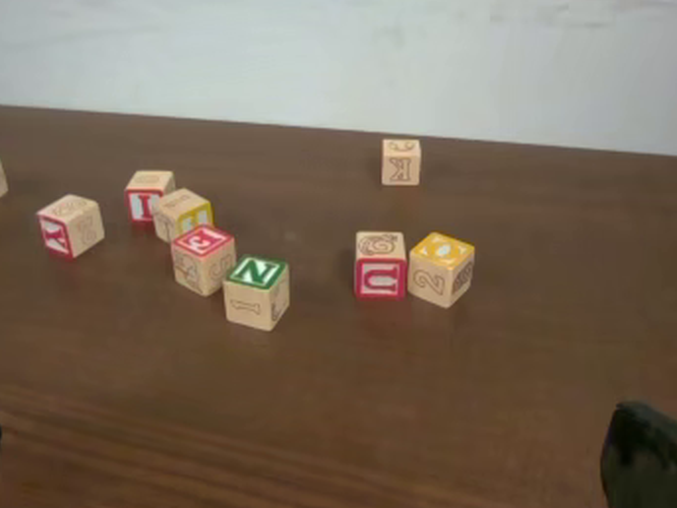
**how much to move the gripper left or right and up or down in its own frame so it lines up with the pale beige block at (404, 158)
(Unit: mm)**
right 86 and down 117

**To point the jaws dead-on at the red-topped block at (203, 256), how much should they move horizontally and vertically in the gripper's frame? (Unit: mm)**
left 59 and down 127

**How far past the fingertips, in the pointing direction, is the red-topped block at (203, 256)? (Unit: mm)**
273

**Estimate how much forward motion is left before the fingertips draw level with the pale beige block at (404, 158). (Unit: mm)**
417

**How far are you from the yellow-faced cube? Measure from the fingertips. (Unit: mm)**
302

